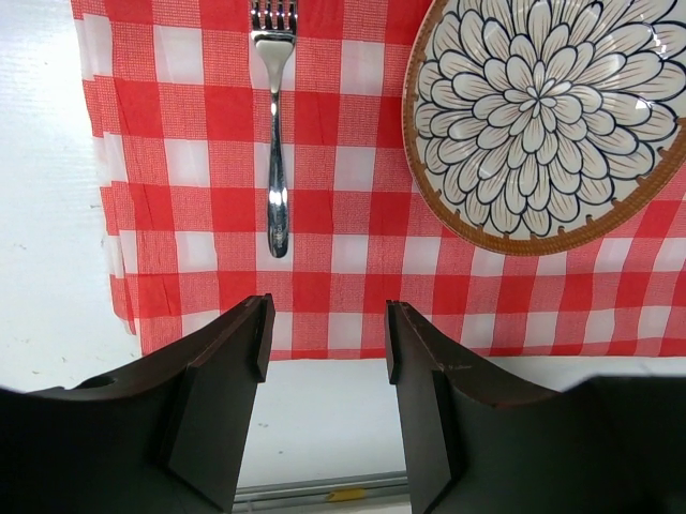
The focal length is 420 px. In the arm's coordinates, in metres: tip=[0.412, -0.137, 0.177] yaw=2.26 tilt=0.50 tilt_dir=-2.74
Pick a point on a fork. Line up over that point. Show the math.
Fork: pixel (277, 161)
Going straight down, the gripper lands at: (301, 196)
Offset right in the picture ≈ -0.015 m
Offset up in the picture ≈ 0.024 m
Picture right, in the arm's axes = (cos(yaw), sin(yaw)) = (cos(2.26), sin(2.26)) = (-0.636, 0.772)
Picture up, in the arm's axes = (-sin(yaw), cos(yaw)) = (-0.772, -0.636)
Move = offset right × picture right + offset up × picture up = -0.015 × (-0.636, 0.772) + 0.024 × (-0.772, -0.636) = (-0.009, -0.027) m
Goal = tip + move = (0.412, -0.137) + (-0.009, -0.027) = (0.403, -0.164) m
Length of the move = √((-0.009)² + (-0.027)²) = 0.028 m
Lined up before the move (within 0.02 m)? 0.028 ≥ 0.02, so no
